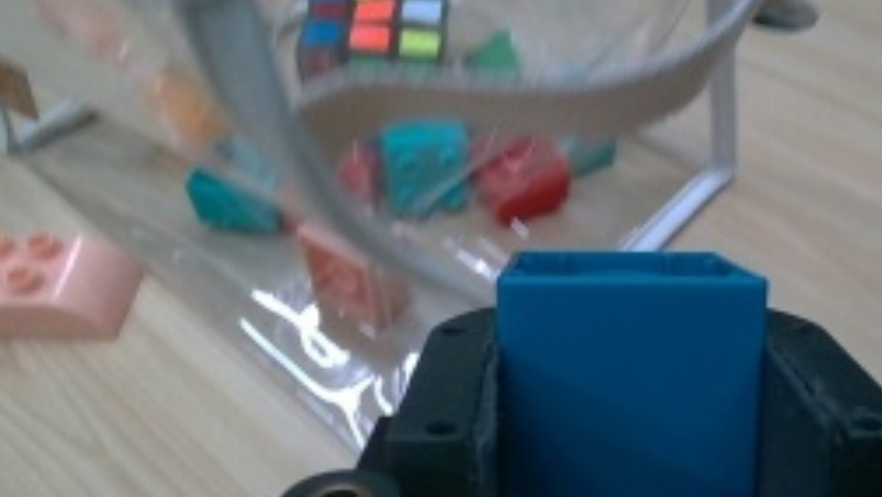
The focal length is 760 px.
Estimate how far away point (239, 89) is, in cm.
10.4
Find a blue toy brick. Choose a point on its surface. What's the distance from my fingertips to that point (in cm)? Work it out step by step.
Where the fingertips would meet: at (618, 373), depth: about 11.2 cm
Blue toy brick: at (421, 148), depth: about 28.2 cm
Ahead = object depth - fingertip depth = 28.2 - 11.2 = 17.0 cm
Right of the fingertips: about -5.9 cm
Down from the fingertips: about -7.1 cm
Distance = sqrt(ahead^2 + right^2 + down^2) = sqrt(17.0^2 + (-5.9)^2 + (-7.1)^2) = 19.3 cm
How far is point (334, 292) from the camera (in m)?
0.271
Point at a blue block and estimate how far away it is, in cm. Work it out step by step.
Position in the image: (628, 327)
Edge pixels: (502, 381), (757, 381)
Apparent size = 757 - 502 = 255 px
Physical size: about 3.0 cm
Depth = focal length * physical size / apparent size = 760 * 3.0 / 255 = 8.9 cm
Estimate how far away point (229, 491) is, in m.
0.227
